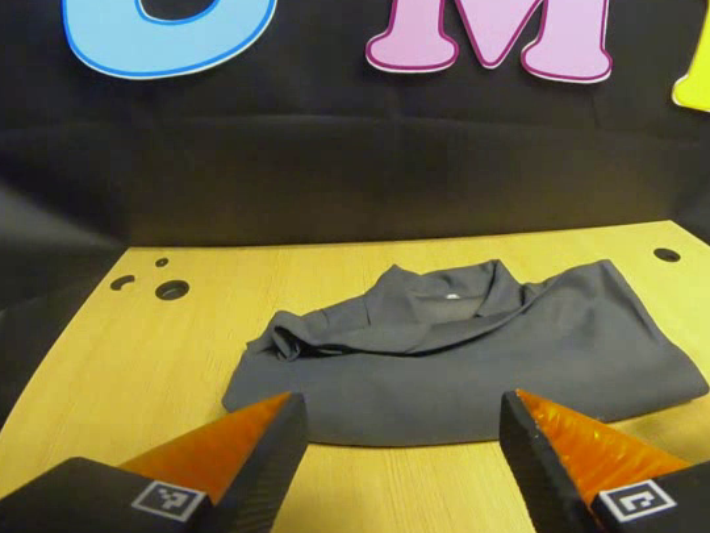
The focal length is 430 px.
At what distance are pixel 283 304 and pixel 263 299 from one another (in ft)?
0.104

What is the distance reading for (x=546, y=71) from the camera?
470 millimetres

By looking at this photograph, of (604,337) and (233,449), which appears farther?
(604,337)

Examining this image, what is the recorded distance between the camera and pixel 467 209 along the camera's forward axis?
652mm

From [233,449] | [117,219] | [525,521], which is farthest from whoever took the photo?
[117,219]

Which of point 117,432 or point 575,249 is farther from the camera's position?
point 575,249

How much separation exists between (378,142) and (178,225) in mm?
355

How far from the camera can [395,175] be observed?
0.598 m

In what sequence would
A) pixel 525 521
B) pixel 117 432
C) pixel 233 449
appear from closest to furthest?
pixel 233 449 → pixel 525 521 → pixel 117 432

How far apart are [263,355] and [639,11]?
737 mm

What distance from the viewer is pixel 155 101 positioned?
0.471 meters

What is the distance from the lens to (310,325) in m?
0.518

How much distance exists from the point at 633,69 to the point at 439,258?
0.462 meters

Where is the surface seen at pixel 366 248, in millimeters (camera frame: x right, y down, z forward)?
(18, -34, 683)

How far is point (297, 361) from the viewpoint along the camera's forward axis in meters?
0.468

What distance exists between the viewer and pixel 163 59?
16.59 inches

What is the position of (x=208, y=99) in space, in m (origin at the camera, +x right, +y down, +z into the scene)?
(-0.196, -0.236, 0.481)

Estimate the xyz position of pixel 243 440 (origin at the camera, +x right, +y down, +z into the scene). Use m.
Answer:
(-0.037, 0.065, 0.124)

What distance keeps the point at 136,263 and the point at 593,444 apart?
707mm

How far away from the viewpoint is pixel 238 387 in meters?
0.418

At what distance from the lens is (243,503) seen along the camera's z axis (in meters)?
0.089

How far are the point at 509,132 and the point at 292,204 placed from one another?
1.135ft

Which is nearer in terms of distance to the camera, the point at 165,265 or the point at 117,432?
the point at 117,432
